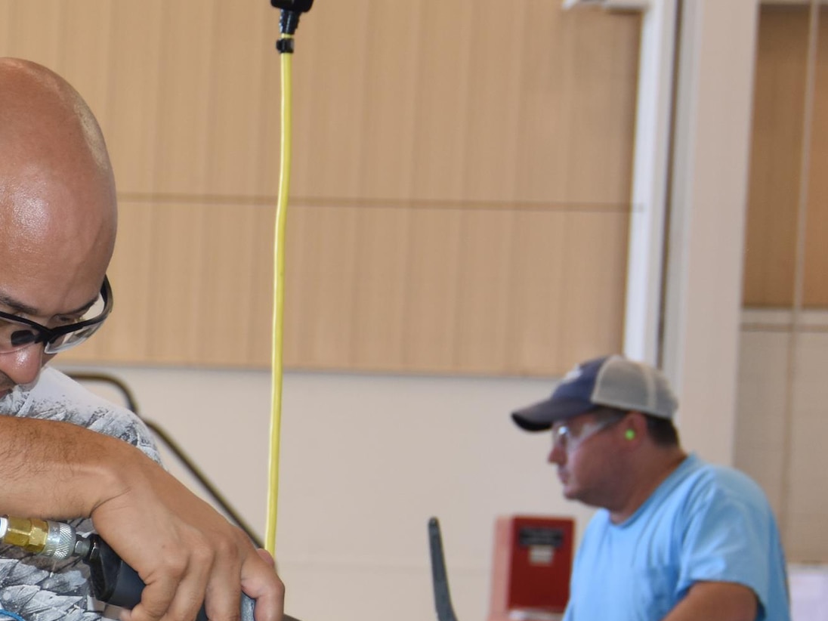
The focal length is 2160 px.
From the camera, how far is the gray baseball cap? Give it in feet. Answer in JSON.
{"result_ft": 11.2}
